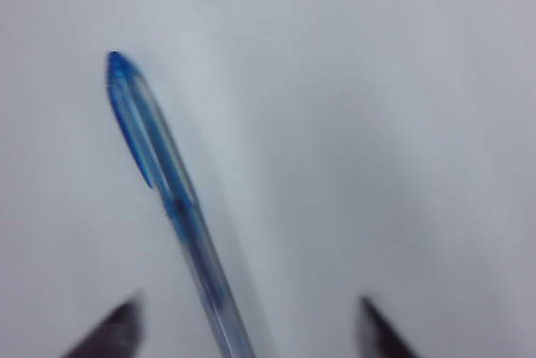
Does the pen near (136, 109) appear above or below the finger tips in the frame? above
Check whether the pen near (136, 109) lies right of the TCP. no
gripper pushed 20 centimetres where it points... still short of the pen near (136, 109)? no
